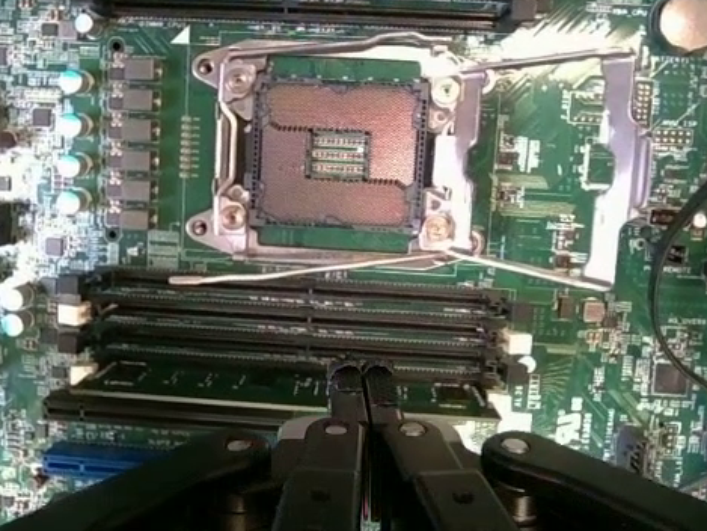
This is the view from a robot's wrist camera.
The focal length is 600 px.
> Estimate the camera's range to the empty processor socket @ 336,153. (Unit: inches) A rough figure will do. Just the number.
8
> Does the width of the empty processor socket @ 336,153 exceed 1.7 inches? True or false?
True
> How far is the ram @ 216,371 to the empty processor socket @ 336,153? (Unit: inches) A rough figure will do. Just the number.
3
